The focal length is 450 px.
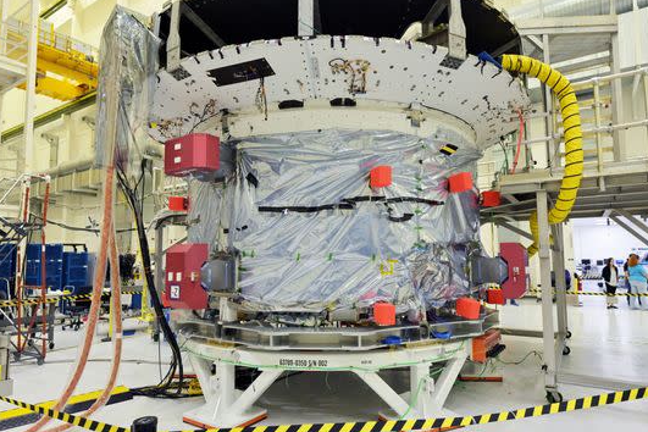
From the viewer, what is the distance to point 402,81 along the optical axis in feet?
14.5

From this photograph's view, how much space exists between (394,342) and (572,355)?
13.7ft

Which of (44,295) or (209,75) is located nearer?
(209,75)

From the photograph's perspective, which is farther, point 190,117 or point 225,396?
point 190,117

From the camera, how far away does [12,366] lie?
265 inches

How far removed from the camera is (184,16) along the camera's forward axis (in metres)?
5.07

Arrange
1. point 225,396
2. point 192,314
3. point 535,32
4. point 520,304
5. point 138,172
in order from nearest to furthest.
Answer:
point 138,172, point 225,396, point 192,314, point 535,32, point 520,304

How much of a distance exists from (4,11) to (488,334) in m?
12.1

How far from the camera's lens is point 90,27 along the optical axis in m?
20.5

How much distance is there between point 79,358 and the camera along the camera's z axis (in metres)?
2.73

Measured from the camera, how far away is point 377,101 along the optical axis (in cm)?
467

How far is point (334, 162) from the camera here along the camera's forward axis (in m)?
4.56

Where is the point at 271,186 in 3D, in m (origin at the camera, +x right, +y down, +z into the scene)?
(-0.52, -0.30, 4.61)

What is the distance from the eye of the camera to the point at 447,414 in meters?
4.16

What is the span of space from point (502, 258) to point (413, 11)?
2975 millimetres

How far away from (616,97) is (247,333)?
5327 mm

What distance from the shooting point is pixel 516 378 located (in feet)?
18.0

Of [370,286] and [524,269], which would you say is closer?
[370,286]

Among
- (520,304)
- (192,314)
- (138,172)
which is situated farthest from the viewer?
(520,304)

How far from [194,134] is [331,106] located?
4.58ft

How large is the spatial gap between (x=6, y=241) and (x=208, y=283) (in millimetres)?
4107

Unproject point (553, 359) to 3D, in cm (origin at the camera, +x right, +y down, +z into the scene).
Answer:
(242, 151, 466)

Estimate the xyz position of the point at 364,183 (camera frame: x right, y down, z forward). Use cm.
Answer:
(41, -32, 451)
